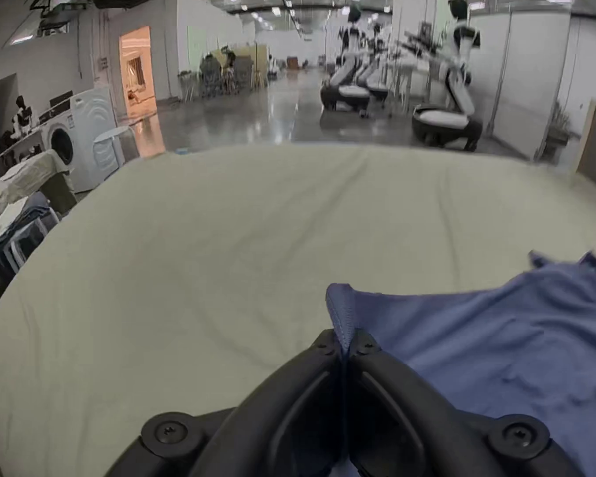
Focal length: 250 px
I want to know how far the spot at (185, 35) is from the camera. Give it in m.

4.91

Say the depth of the spot at (241, 347). Give it in m.

0.26

What distance is the spot at (146, 130) from the camera at in m?

3.72

how far the spot at (371, 69) from the spot at (294, 207)
Give it in m.

4.85

Quick one: how much further out is the spot at (371, 69) than the spot at (511, 372) in m?

3.75

distance from camera to the spot at (381, 27) in m?

3.43

Distance from the spot at (511, 372) to the spot at (146, 130) in m?

5.02

